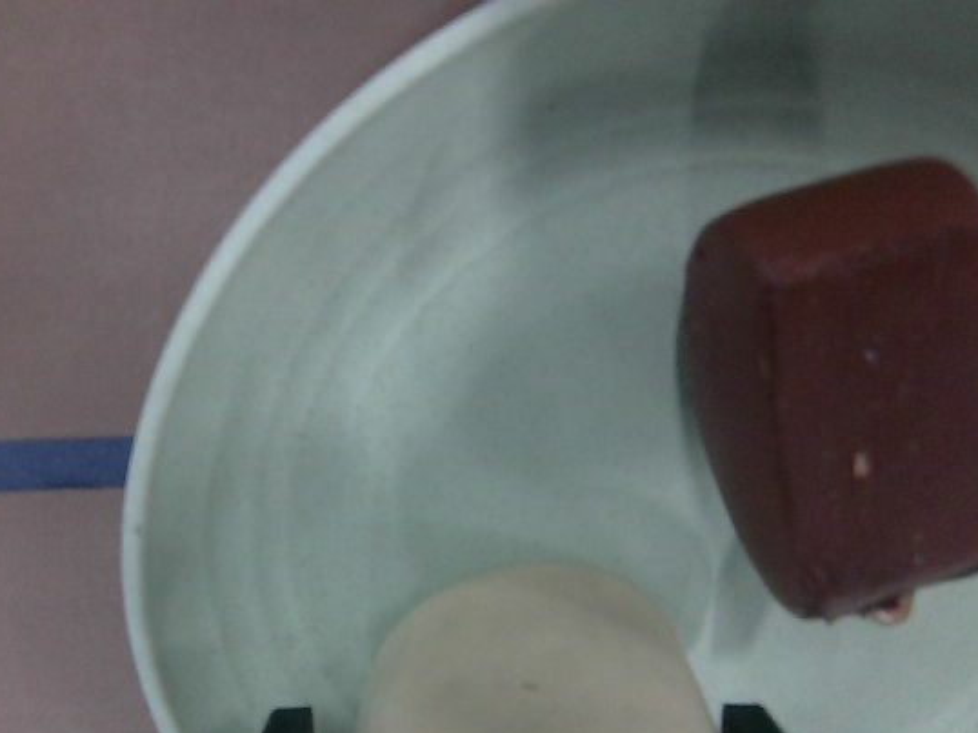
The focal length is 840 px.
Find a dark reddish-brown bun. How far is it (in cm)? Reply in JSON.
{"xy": [853, 382], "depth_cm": 10.4}
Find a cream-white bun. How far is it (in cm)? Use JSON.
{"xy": [535, 726], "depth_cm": 12.7}
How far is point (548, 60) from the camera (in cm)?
11.4
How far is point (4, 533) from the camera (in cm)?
15.4
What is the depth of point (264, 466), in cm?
14.3
